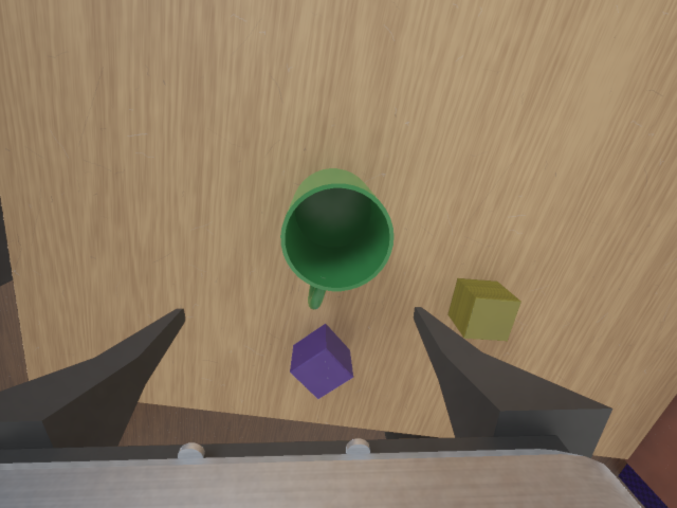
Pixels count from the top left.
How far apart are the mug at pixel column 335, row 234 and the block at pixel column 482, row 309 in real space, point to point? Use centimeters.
15.9
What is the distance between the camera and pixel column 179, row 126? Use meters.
0.278
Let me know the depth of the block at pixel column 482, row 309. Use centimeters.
30.7
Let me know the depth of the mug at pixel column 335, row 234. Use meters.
0.316
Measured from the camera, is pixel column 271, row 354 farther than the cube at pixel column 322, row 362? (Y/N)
Y
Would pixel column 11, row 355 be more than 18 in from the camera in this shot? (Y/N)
Y
